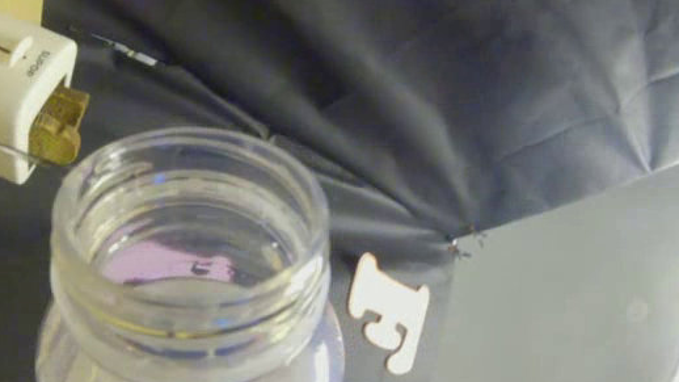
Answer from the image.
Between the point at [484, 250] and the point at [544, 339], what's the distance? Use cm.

About 39.4 cm.

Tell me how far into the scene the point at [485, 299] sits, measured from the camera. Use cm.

About 132.1 cm.

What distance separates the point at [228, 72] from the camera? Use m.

About 0.819 m.

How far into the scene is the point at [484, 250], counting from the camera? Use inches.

About 54.3 in.

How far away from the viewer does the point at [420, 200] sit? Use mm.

About 1137 mm.

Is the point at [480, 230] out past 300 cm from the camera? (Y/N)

N.

